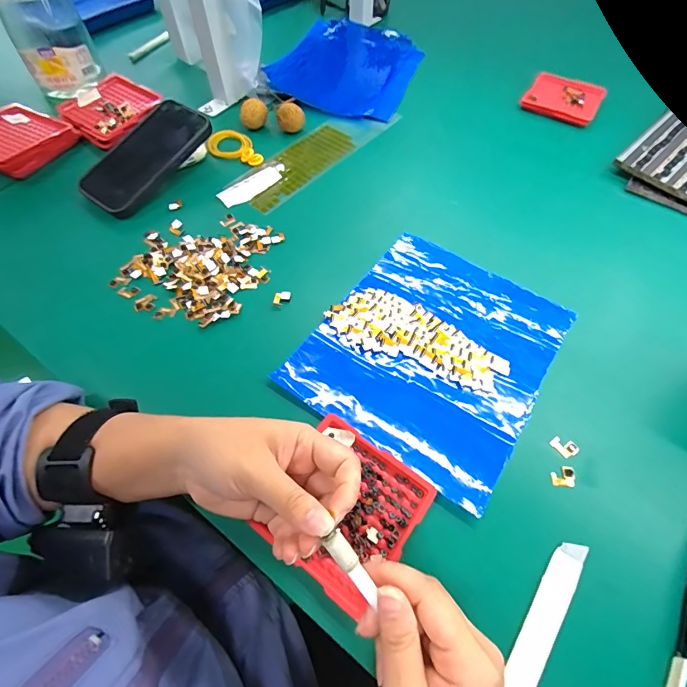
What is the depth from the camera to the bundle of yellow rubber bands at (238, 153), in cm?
50.3
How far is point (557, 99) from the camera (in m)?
0.573
